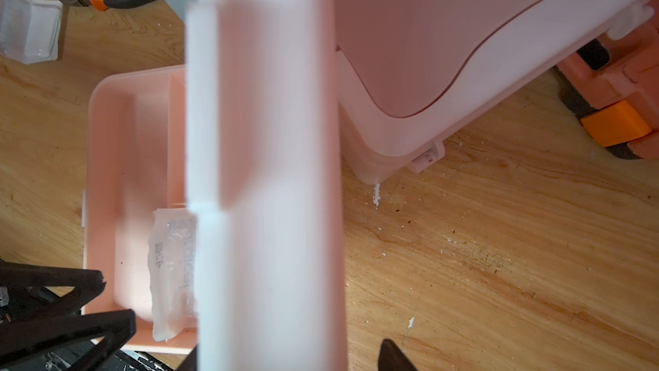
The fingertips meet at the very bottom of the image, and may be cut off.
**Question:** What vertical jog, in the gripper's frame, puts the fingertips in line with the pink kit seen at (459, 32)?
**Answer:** Up 103 mm.

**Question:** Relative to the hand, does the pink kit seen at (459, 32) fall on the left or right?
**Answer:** Right.

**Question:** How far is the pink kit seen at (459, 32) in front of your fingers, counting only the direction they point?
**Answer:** About 127 mm.

